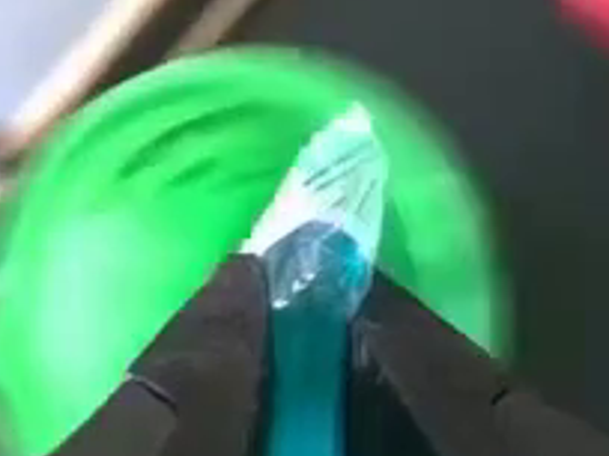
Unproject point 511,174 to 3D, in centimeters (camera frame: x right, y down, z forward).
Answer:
(8.6, -2.3, 41.8)

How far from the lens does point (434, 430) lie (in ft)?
0.225

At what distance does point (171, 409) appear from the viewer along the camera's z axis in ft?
0.227

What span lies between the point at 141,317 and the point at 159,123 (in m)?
0.085

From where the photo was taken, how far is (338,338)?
0.298 ft

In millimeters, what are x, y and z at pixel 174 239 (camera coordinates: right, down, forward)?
(-54, 5, 397)

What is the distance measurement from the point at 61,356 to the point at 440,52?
0.213 meters

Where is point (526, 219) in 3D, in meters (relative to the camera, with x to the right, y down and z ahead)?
(0.091, -0.005, 0.415)

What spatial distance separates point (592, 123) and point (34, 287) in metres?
0.236

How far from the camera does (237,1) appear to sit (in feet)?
1.518

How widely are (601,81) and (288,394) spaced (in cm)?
34.6

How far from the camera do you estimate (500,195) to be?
419 millimetres

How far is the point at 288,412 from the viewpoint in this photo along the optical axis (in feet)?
0.323

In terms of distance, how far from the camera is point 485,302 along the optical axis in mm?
283

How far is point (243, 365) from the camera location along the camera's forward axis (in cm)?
7.7

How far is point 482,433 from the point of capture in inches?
2.70
